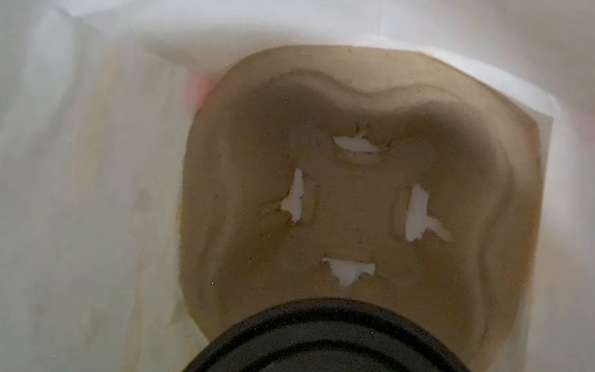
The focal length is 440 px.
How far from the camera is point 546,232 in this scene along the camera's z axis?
16.3 cm

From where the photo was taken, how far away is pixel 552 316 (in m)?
0.167

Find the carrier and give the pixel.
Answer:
(359,197)

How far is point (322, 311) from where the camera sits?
80 mm

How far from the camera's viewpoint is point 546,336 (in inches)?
6.64

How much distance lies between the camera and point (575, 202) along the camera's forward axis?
0.528 ft

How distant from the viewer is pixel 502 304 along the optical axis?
0.550 feet
